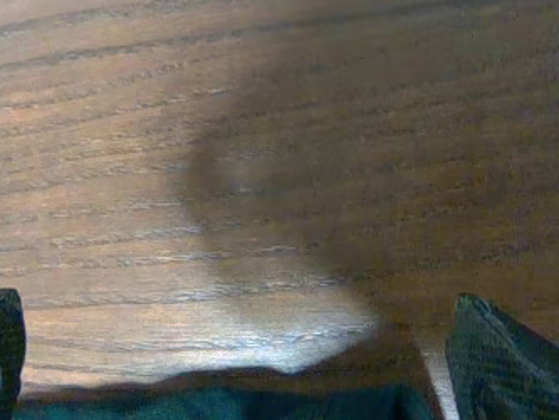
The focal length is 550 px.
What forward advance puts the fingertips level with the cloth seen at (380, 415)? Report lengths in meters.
0.007
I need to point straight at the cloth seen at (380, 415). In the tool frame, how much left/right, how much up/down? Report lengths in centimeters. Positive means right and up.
3.0, -2.8
